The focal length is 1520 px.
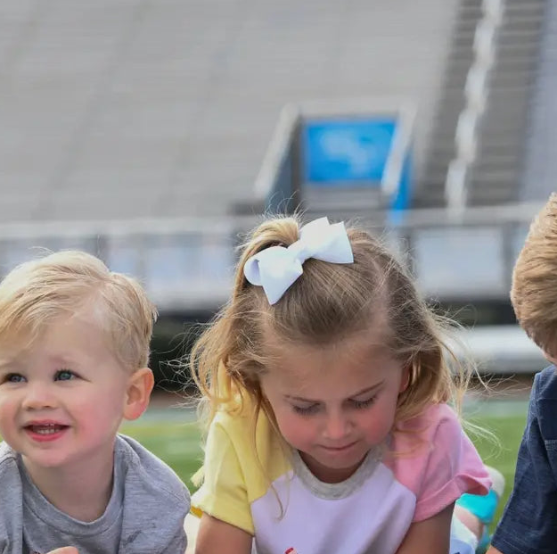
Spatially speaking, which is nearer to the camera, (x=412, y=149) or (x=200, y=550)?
(x=200, y=550)

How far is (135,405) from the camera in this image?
115 inches

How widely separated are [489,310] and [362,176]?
5214 mm

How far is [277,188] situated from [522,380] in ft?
19.9

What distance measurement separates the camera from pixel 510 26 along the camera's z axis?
75.1 feet

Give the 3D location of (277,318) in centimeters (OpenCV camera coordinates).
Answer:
(0, 8, 286)

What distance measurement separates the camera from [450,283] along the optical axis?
1416cm

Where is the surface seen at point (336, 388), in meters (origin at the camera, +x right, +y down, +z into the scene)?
(0.11, 0.20, 2.78)

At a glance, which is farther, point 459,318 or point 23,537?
point 459,318

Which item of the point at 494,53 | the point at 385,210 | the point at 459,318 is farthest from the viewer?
the point at 494,53

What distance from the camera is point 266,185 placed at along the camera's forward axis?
17747mm

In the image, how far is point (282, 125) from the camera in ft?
65.5

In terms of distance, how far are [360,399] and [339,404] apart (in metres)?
0.05

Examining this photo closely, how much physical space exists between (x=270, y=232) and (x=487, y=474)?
73 cm

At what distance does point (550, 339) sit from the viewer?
2401 mm

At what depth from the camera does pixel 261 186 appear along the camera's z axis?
1783 cm

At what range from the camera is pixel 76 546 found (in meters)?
2.93

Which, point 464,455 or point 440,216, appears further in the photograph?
point 440,216

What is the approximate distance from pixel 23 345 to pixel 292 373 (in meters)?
0.49

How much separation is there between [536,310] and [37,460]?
971 millimetres

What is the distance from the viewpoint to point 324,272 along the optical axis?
292cm

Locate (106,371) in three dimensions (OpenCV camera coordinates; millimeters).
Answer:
(-318, 175, 2826)

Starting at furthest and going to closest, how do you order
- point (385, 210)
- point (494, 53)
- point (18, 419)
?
point (494, 53) → point (385, 210) → point (18, 419)
